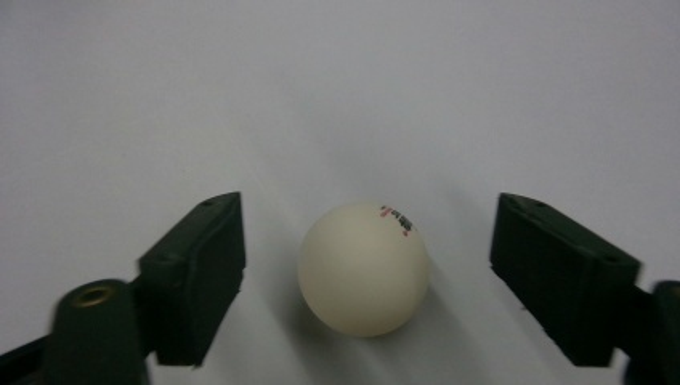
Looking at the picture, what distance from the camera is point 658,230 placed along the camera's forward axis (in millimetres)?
136

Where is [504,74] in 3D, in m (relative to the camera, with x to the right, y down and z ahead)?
(0.080, -0.057, 0.169)

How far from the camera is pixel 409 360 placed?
113 millimetres

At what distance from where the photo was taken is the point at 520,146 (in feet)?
0.50

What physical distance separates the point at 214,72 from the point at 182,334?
0.13 metres

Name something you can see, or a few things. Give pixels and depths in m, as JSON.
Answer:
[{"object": "small cream-white plastic ball", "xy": [364, 267], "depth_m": 0.092}]

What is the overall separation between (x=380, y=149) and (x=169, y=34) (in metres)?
0.12

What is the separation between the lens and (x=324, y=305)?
0.315 feet

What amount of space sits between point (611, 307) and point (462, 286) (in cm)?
6.1

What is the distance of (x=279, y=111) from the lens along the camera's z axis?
15.4cm

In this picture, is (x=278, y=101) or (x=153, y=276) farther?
(x=278, y=101)

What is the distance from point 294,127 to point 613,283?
120 millimetres

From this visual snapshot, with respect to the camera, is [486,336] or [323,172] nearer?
[486,336]

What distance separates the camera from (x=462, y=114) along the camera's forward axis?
15.7 centimetres

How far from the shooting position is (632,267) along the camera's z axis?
0.203 feet

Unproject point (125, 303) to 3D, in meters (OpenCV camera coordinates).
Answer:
(-0.036, 0.019, 0.058)

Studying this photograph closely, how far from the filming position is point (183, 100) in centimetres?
15.5
